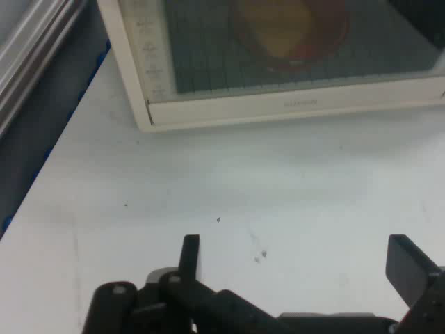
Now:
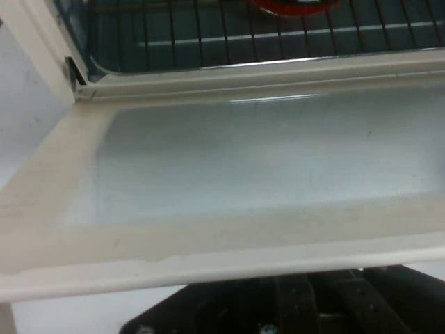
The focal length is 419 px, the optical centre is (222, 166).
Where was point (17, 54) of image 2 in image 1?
[104, 99]
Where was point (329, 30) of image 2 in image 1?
[311, 80]
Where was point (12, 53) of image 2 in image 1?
[101, 98]
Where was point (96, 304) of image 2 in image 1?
[165, 250]
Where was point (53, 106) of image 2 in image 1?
[130, 131]
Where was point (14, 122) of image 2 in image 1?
[105, 141]
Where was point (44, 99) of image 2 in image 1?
[124, 127]
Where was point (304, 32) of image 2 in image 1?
[294, 81]
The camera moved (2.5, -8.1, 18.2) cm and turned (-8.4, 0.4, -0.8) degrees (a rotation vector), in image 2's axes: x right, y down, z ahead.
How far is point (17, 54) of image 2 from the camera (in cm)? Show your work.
Match in image 1: (104, 99)
Lens distortion: small
Corrected for the turn = (104, 99) rotated by (8.4, -0.4, 0.8) degrees = (98, 32)
Parallax in x = 98 - 17 = 81 px
Pixels from centre = 98 - 222 = -124 px
Depth = (focal length * move right - pixels from centre * move ahead) / parallax = (419 * 2.5 - (-124) * 18.2) / 81 = (1047.5 - (-2256.8)) / 81 = 3304.3 / 81 = 40.8 cm
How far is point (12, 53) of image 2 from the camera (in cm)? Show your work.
Match in image 1: (101, 98)
Lens distortion: small
Corrected for the turn = (101, 98) rotated by (8.4, -0.4, 0.8) degrees = (95, 31)
Parallax in x = 95 - 12 = 83 px
Pixels from centre = 95 - 222 = -127 px
Depth = (focal length * move right - pixels from centre * move ahead) / parallax = (419 * 2.5 - (-127) * 18.2) / 83 = (1047.5 - (-2311.4)) / 83 = 3358.9 / 83 = 40.5 cm
